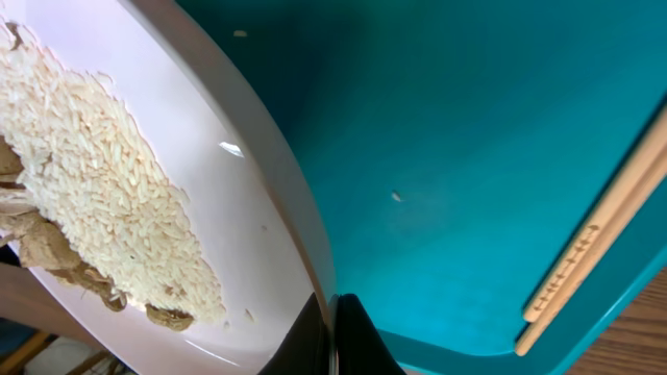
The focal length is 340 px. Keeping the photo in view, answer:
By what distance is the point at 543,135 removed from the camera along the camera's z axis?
0.145 metres

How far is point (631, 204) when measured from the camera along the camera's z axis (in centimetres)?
14.6

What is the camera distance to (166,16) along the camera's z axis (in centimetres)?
6.6

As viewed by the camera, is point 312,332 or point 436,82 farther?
point 436,82

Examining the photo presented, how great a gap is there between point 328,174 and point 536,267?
0.402ft

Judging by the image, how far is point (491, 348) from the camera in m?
0.224

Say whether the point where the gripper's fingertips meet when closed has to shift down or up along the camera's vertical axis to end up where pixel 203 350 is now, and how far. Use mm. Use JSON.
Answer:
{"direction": "down", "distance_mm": 40}

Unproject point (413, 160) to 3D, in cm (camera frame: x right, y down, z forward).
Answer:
(3.9, -1.4, 16.8)

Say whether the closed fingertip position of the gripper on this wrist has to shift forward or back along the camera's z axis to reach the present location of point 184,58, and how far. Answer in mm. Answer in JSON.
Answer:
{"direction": "back", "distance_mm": 30}

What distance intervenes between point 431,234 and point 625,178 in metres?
0.089

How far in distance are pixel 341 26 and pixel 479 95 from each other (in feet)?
0.215

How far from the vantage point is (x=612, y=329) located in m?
0.192

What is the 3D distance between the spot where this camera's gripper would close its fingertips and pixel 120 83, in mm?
91

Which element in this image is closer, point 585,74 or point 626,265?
point 585,74

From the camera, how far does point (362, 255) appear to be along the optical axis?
21.1 centimetres

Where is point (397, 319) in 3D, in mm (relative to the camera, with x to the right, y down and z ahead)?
(44, 91, 235)

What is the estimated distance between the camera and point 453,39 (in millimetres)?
134

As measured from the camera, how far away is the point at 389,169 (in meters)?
0.174

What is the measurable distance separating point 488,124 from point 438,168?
0.030 m

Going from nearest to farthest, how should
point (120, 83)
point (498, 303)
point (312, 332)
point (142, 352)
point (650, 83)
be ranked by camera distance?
point (312, 332) < point (120, 83) < point (650, 83) < point (142, 352) < point (498, 303)

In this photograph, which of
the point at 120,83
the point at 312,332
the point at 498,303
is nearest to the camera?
the point at 312,332

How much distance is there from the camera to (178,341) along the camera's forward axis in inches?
6.08

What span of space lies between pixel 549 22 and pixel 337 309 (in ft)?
0.415

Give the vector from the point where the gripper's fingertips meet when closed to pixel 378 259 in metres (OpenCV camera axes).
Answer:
(0.028, 0.011, 0.115)

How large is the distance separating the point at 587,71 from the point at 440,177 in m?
0.072

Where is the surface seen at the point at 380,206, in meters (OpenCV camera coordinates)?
(0.025, 0.010, 0.188)
